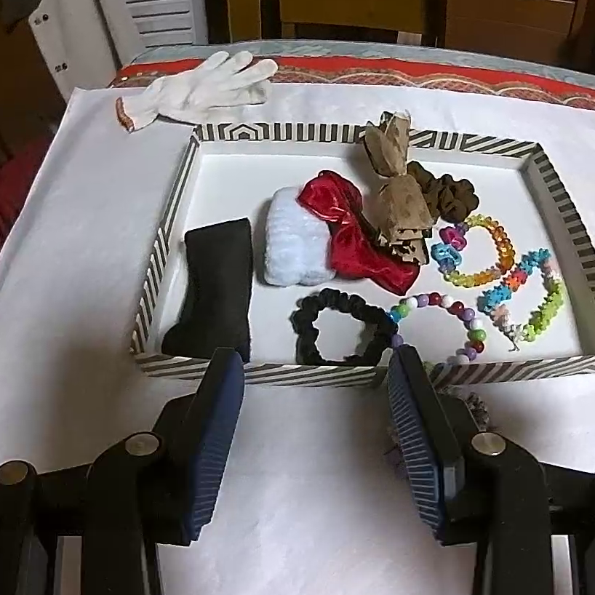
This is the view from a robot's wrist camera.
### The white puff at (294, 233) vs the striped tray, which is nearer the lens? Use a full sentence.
Looking at the white puff at (294, 233) and the striped tray, what sits nearer the lens is the white puff.

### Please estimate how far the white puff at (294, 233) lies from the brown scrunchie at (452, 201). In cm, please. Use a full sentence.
Taking depth into account, the white puff at (294, 233) and the brown scrunchie at (452, 201) are 13.8 cm apart.

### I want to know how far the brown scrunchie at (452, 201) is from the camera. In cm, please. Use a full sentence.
In camera coordinates, the brown scrunchie at (452, 201) has a depth of 35.4 cm.

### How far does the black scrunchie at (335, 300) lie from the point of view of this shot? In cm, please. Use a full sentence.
The camera sees the black scrunchie at (335, 300) at a depth of 30.1 cm.

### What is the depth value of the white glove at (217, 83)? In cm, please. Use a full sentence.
The white glove at (217, 83) sits 48.3 cm from the camera.

